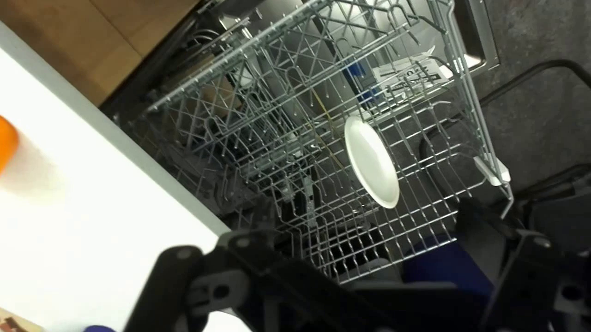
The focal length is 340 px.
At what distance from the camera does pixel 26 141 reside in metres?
0.336

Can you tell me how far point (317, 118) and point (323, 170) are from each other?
0.145 m

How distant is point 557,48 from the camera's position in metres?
1.191

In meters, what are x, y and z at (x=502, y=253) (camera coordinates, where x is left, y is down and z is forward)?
(-0.076, 0.032, 0.126)

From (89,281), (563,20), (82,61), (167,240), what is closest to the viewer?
(82,61)

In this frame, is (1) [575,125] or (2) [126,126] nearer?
(2) [126,126]

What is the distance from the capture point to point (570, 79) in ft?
4.115

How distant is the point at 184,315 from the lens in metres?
0.085

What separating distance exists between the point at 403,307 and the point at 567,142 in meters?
1.731

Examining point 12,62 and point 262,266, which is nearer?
point 262,266

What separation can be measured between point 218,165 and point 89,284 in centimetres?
31.7

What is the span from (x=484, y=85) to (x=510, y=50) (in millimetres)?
141

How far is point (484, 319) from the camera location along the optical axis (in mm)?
74

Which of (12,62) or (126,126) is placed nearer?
(12,62)

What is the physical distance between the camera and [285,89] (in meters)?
0.627

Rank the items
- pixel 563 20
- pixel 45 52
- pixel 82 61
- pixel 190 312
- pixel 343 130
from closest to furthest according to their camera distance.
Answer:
pixel 190 312, pixel 45 52, pixel 82 61, pixel 343 130, pixel 563 20

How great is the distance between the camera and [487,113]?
1.338 metres

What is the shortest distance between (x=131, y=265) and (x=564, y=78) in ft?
4.984

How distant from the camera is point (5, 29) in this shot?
0.965 feet

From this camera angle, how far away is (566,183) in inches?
57.01

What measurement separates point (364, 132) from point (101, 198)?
44.5cm

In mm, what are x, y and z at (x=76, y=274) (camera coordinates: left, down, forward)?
(300, 147, 461)

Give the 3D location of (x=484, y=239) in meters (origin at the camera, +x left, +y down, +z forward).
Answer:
(-0.075, 0.029, 0.137)
